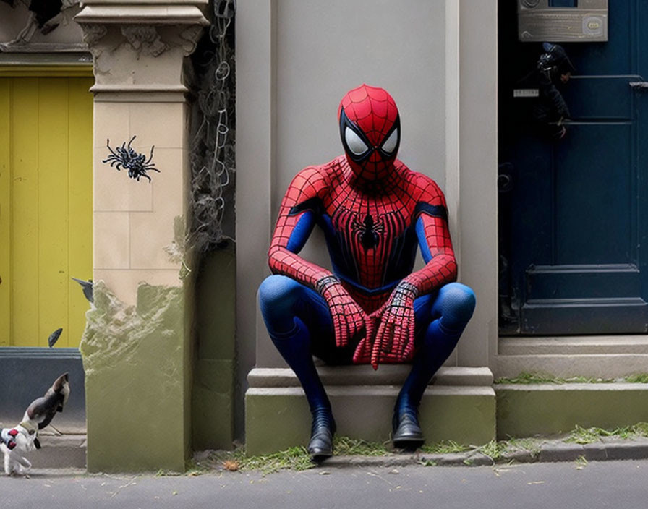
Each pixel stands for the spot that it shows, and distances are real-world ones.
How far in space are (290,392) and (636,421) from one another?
189cm

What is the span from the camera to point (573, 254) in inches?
232

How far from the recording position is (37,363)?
5.70 meters

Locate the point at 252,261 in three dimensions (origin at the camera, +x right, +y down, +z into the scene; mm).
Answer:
(-392, 37, 5465)

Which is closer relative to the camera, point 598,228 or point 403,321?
point 403,321

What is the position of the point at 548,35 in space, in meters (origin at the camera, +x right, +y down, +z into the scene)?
(1.31, -1.27, 5.84)

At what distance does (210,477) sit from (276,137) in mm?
1852

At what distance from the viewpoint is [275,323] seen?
4.96 metres

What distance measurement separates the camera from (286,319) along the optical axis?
4957 millimetres

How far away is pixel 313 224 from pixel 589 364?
1.76 m

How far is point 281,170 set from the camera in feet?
18.1

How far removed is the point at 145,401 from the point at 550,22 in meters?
3.15

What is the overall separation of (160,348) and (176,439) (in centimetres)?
48

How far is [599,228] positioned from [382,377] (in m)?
1.61

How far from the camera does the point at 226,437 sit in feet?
18.1

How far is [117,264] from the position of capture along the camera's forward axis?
5.15 metres

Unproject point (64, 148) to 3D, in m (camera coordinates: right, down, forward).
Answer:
(-1.54, -0.63, 5.95)

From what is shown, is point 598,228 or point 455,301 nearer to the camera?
point 455,301

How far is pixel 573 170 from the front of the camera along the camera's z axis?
588 cm

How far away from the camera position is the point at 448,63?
18.1 feet
